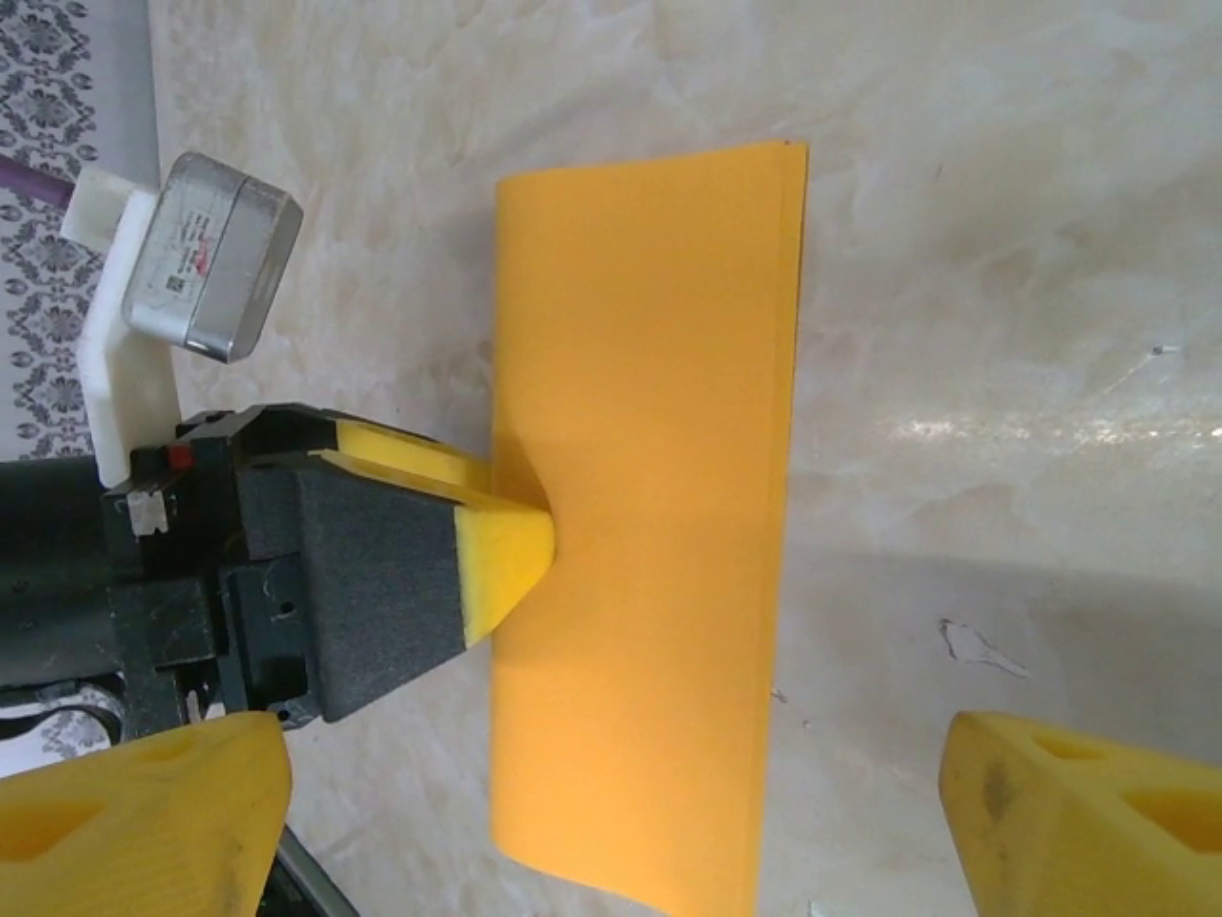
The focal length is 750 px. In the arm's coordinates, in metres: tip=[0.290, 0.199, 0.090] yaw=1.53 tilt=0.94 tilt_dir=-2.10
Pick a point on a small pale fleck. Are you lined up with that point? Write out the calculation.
Small pale fleck: at (969, 644)
Going straight down, the gripper lands at: (932, 631)
Gap right in the image ~ 0.007 m
Gap up in the image ~ -0.002 m
Image right, in the arm's axes = (cos(yaw), sin(yaw)) = (cos(1.53), sin(1.53)) = (0.041, 0.999)
Image up, in the arm's axes = (-sin(yaw), cos(yaw)) = (-0.999, 0.041)
Move = gap right * image right + gap up * image up = 0.007 * (0.041, 0.999) + (-0.002) * (-0.999, 0.041) = (0.002, 0.007) m
Target = tip + move = (0.290, 0.199) + (0.002, 0.007) = (0.292, 0.206) m
Length of the move = sqrt(0.002**2 + 0.007**2) = 0.007 m
Lined up (within 0.02 m)? 0.007 < 0.02, so yes
